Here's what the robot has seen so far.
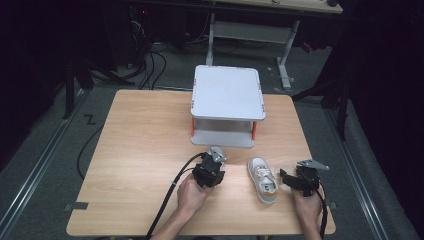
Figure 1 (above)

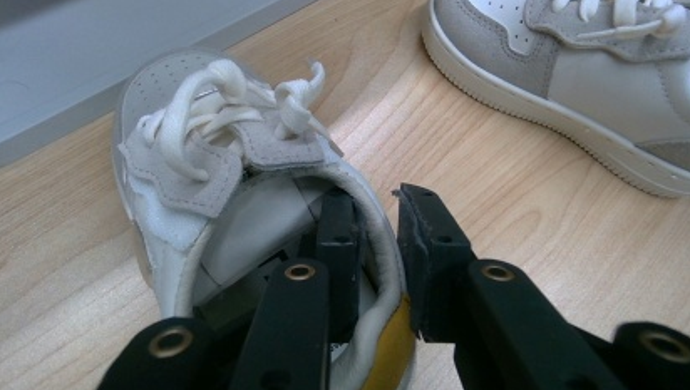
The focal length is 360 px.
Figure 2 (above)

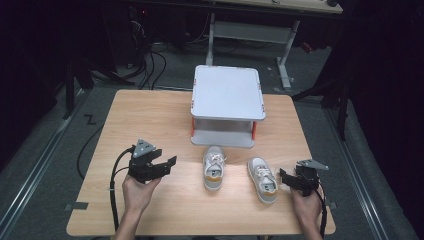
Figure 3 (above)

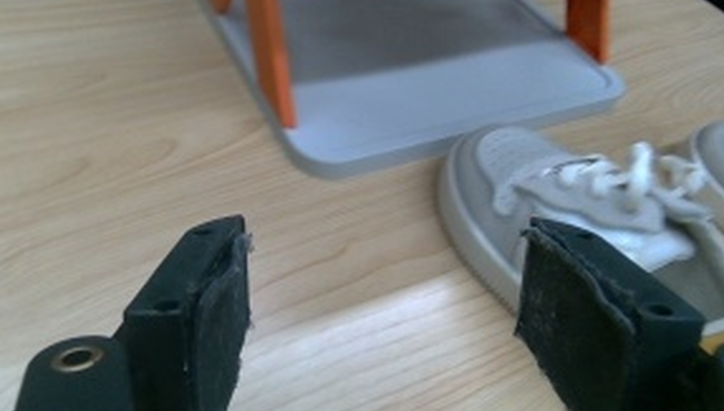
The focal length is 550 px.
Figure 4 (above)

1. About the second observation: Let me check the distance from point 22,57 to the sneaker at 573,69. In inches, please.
9.9
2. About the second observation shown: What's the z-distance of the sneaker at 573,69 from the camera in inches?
6.1
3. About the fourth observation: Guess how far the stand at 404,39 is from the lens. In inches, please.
14.4
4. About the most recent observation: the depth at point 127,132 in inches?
10.7
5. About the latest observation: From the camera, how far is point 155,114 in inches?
11.2
